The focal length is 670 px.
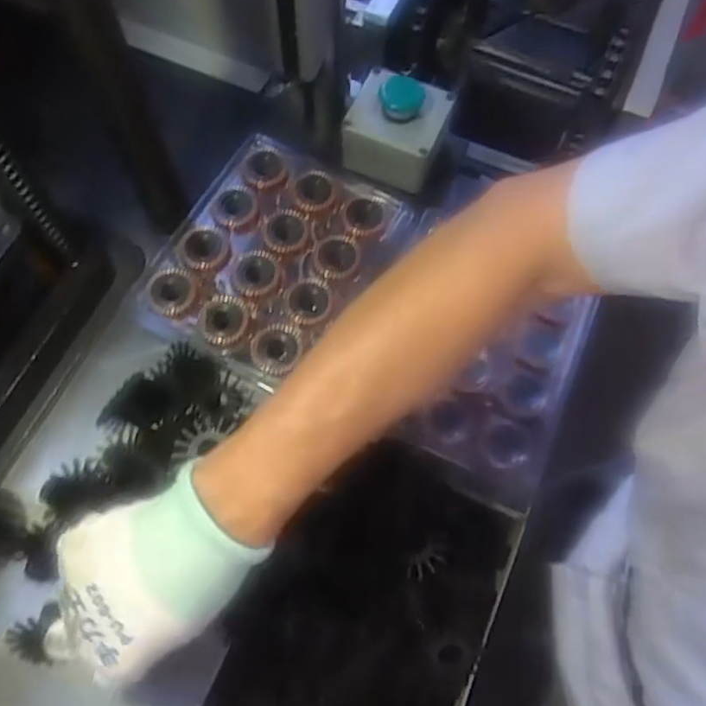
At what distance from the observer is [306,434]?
344 millimetres

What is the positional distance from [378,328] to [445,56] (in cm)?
49.6

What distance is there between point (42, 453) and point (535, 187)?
414 millimetres

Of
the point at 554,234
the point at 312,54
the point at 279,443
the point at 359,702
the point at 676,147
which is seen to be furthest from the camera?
the point at 312,54

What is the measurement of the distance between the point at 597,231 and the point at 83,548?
0.307 meters

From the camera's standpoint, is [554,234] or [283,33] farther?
[283,33]

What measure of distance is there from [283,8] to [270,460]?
1.077 feet

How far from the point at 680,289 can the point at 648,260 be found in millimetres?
18

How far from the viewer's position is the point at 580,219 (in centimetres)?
30.4

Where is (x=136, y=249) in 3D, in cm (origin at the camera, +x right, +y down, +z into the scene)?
(-19.1, -9.2, 58.8)

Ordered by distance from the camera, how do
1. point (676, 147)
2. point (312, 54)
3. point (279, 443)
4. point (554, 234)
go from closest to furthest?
point (676, 147) < point (554, 234) < point (279, 443) < point (312, 54)

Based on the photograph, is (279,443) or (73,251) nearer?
(279,443)

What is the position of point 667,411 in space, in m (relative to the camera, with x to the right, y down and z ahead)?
(0.161, 0.030, 0.342)

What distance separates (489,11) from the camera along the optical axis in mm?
827

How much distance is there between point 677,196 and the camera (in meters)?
0.276

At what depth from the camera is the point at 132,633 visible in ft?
1.169

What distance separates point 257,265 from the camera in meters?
0.514

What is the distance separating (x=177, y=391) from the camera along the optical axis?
20.26 inches

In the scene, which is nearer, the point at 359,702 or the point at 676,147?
the point at 676,147

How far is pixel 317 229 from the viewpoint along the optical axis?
0.548 m

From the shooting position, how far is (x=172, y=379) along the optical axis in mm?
511

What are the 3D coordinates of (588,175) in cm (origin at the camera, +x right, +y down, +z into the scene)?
(10.9, -8.2, 30.3)

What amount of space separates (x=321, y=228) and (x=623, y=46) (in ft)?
1.094
